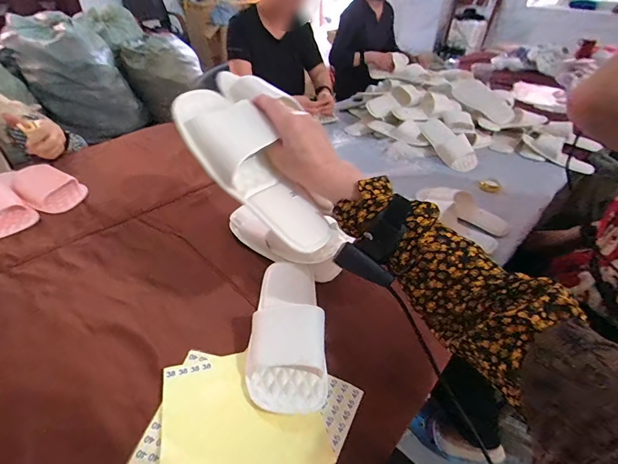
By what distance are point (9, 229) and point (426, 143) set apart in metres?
1.17

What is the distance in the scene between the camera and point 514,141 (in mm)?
1225

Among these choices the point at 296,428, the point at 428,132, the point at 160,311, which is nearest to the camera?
the point at 296,428

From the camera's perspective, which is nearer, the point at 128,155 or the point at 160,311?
the point at 160,311

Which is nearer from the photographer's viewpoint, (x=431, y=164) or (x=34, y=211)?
(x=34, y=211)

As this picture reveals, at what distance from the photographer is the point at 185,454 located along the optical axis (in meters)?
0.34

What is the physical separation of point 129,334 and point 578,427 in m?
0.49

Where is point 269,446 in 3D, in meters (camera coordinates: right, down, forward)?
(-0.042, 0.227, 0.355)

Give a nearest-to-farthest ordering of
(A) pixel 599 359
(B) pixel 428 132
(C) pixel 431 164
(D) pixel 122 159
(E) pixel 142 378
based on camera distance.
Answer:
(A) pixel 599 359 → (E) pixel 142 378 → (D) pixel 122 159 → (C) pixel 431 164 → (B) pixel 428 132

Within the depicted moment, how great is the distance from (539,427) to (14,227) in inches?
32.99

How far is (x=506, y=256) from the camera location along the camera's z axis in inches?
30.84

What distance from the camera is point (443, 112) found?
1263 millimetres

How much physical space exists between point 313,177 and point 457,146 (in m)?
0.91

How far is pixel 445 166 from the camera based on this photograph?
1.09 metres

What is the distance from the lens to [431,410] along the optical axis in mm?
1062

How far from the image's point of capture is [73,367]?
41.7cm

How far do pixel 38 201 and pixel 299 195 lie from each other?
2.012ft

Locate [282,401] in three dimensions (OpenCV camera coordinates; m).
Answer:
(-0.030, 0.192, 0.379)

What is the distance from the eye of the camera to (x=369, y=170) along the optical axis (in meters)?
1.08

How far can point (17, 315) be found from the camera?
1.557 feet

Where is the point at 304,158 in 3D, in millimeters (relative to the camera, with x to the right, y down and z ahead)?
(-4, -80, 365)

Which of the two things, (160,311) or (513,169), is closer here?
(160,311)

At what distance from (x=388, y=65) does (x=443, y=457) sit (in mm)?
1979
